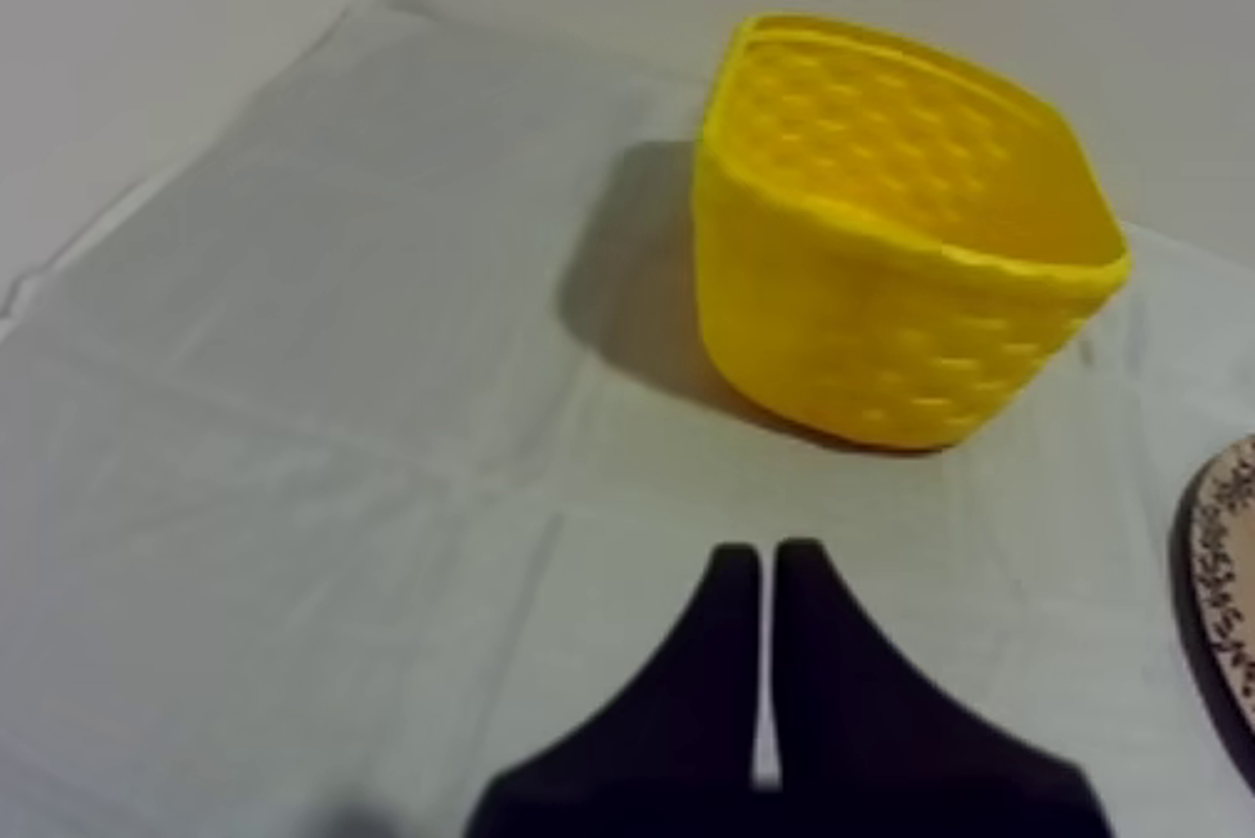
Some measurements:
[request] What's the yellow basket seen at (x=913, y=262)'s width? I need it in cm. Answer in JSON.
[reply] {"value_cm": 16.8}
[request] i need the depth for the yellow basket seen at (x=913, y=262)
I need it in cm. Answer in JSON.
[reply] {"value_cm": 34.6}
